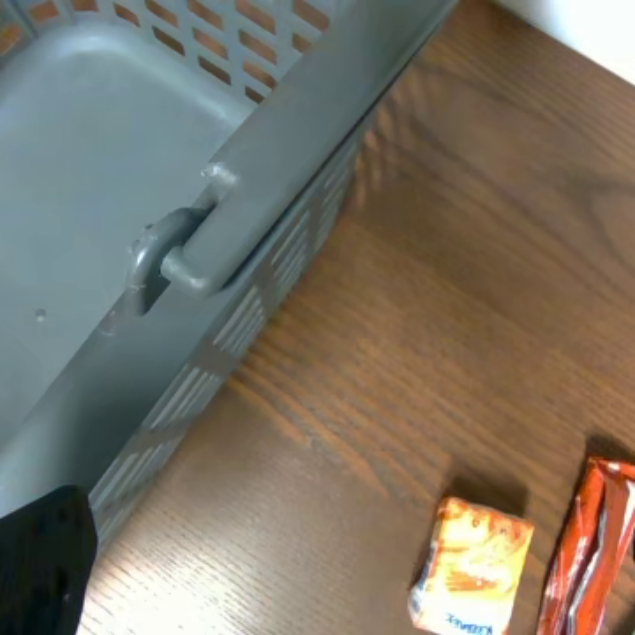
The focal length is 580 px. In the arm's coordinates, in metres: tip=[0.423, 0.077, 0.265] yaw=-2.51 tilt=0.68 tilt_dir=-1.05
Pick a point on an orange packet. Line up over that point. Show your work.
Orange packet: pixel (464, 591)
Spot straight below the gripper: (320, 467)
Offset right in the picture ~ 0.082 m
Offset up in the picture ~ -0.067 m
Picture right, in the arm's axes = (cos(yaw), sin(yaw)) = (cos(-2.51), sin(-2.51)) = (-0.807, -0.590)
Picture up, in the arm's axes = (-sin(yaw), cos(yaw)) = (0.590, -0.807)
Move = offset right * picture right + offset up * picture up = 0.082 * (-0.807, -0.590) + (-0.067) * (0.590, -0.807) = (-0.106, 0.006) m
New position = tip + move = (0.423, 0.077) + (-0.106, 0.006) = (0.317, 0.083) m
Length of the move = sqrt((-0.106)**2 + 0.006**2) = 0.106 m
Lined up before the move (within 0.02 m)? 0.106 >= 0.02, so no
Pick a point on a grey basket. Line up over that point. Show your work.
Grey basket: pixel (71, 159)
Spot straight below the gripper: (320, 467)
Offset right in the picture ~ -0.154 m
Offset up in the picture ~ 0.178 m
Picture right, in the arm's axes = (cos(yaw), sin(yaw)) = (cos(-2.51), sin(-2.51)) = (-0.807, -0.590)
Picture up, in the arm's axes = (-sin(yaw), cos(yaw)) = (0.590, -0.807)
Move = offset right * picture right + offset up * picture up = -0.154 * (-0.807, -0.590) + 0.178 * (0.590, -0.807) = (0.229, -0.053) m
New position = tip + move = (0.423, 0.077) + (0.229, -0.053) = (0.652, 0.024) m
Length of the move = sqrt(0.229**2 + (-0.053)**2) = 0.235 m
Lined up before the move (within 0.02 m)? 0.235 >= 0.02, so no
